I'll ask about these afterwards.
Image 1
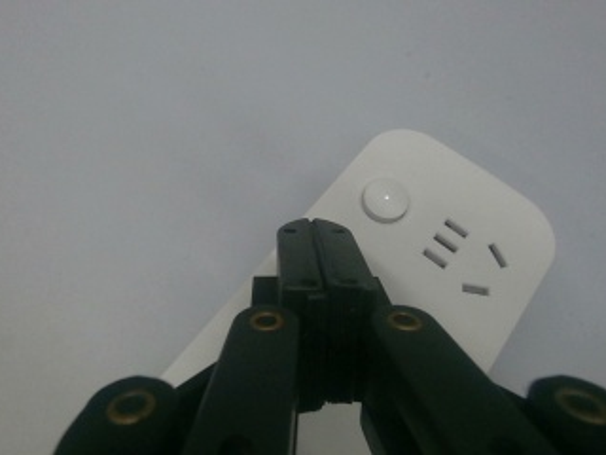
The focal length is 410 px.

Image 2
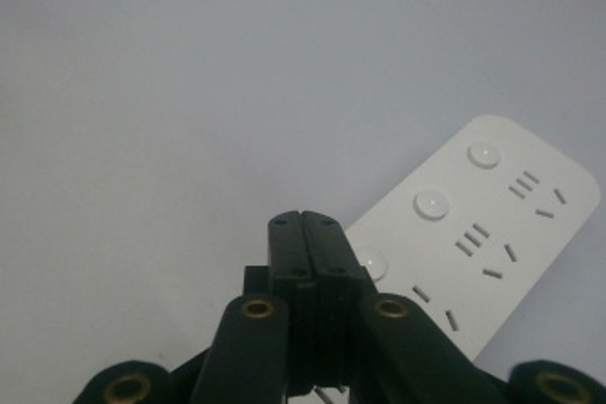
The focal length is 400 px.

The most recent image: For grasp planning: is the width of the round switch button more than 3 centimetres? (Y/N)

N

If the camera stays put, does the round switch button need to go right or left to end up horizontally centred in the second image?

left

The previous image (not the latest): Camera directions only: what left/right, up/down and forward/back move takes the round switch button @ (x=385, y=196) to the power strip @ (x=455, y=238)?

2 centimetres to the right, 1 centimetre down and 0 centimetres back

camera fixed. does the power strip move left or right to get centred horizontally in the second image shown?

left

